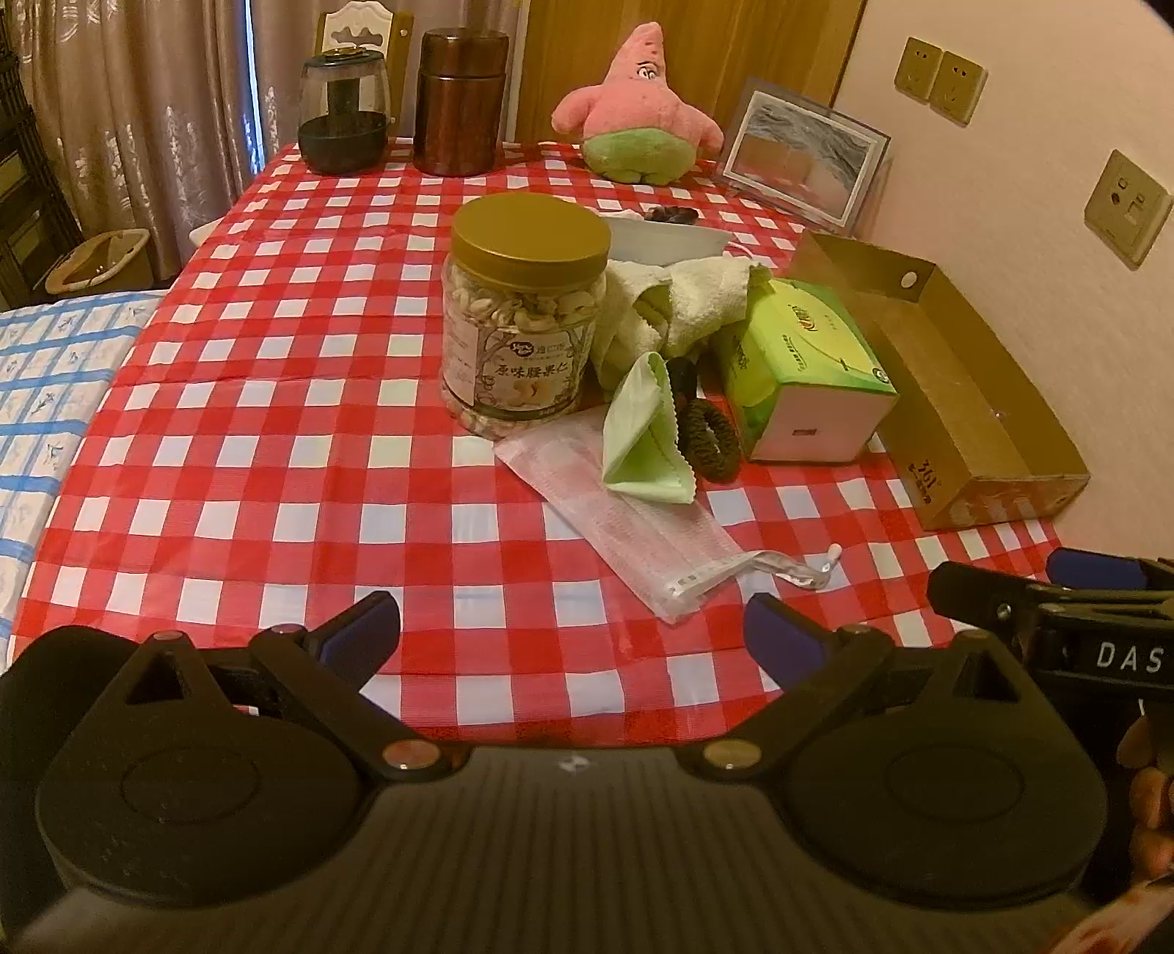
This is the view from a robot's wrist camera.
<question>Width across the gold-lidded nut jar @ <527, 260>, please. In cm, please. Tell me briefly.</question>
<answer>Around 9.1 cm across.</answer>
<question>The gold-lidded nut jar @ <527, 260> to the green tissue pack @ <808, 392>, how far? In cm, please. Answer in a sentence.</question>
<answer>That's roughly 19.0 cm.</answer>
